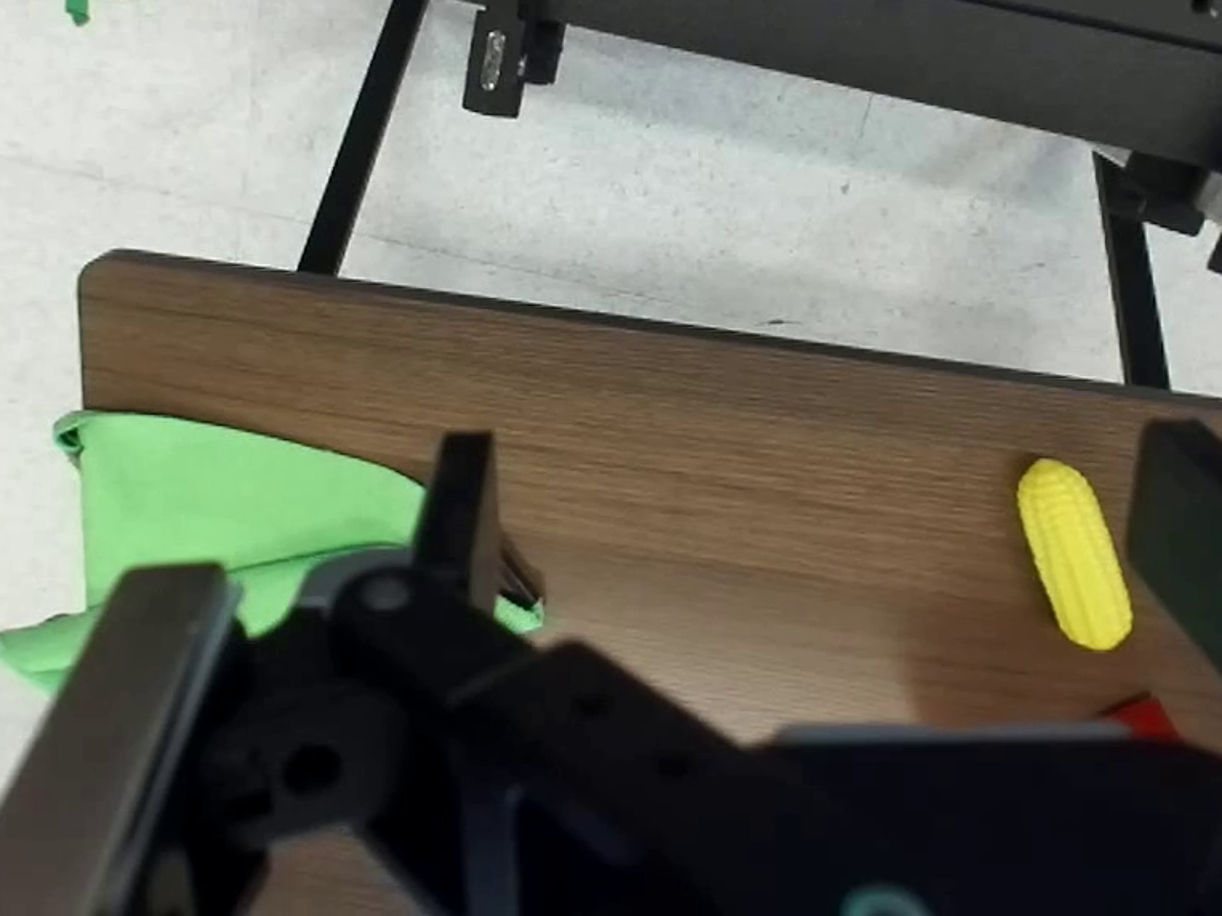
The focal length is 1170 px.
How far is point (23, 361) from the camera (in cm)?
143.9
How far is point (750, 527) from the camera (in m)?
0.539
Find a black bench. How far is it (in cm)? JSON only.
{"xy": [974, 20], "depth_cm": 43.7}
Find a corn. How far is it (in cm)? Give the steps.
Pixel: (1072, 553)
Opposite edges: (1039, 458), (1109, 650)
Span in pixels = √((1109 − 1039)² + (650 − 458)²) = 204 px
Real span ≈ 9.1 cm
Depth = focal length × real span ÷ span in pixels = 1170 × 9.1 ÷ 204 = 52.2 cm
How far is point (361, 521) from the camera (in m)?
0.554
